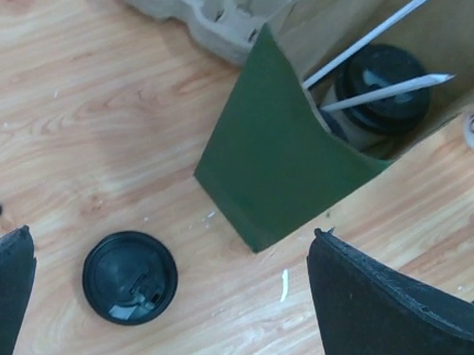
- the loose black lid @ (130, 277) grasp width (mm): 92
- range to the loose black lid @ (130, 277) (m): 0.467
